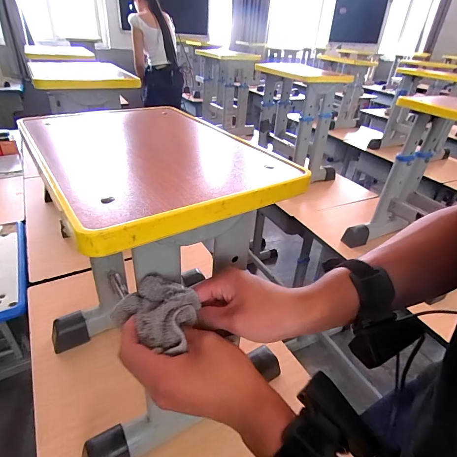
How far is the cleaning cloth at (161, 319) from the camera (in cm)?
28.8
